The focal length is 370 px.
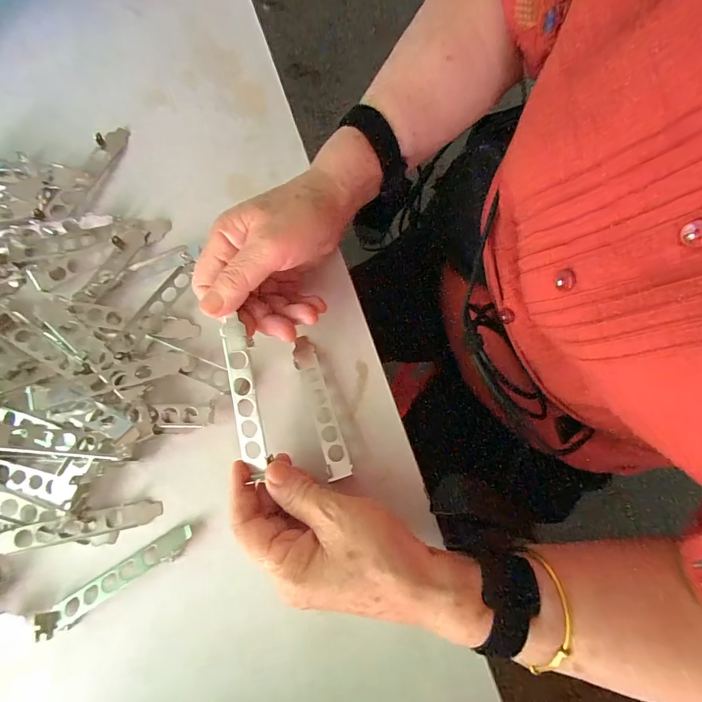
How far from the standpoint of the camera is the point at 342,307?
32.2cm

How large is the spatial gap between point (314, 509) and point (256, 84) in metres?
0.387

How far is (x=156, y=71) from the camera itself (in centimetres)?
37.0

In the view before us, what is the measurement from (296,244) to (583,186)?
17.2 cm

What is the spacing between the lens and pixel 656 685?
0.216 metres

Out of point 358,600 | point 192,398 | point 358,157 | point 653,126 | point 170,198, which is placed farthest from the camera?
point 170,198

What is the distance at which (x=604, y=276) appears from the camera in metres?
0.206

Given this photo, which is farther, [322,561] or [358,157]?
[358,157]

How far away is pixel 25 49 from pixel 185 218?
0.231 m

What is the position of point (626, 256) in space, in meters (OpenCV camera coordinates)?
(0.145, -0.050, 0.196)

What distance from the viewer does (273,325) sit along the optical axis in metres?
0.277

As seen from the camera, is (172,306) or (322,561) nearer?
(322,561)

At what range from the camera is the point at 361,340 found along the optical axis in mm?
319

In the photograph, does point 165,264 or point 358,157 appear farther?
point 165,264

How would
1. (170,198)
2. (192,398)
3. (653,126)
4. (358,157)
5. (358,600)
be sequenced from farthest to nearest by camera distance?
1. (170,198)
2. (192,398)
3. (358,157)
4. (358,600)
5. (653,126)

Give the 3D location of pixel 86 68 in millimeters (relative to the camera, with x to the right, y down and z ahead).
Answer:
(-257, -274, 362)

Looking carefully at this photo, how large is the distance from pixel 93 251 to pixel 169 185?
8.9cm

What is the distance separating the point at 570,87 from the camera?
0.199 metres

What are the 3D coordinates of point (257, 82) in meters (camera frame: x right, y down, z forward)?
(-0.091, -0.261, 0.362)

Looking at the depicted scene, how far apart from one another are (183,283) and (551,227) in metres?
0.278

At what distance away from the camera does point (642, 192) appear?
18.3 cm

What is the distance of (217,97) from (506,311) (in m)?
0.343

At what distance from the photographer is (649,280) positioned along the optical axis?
190 mm
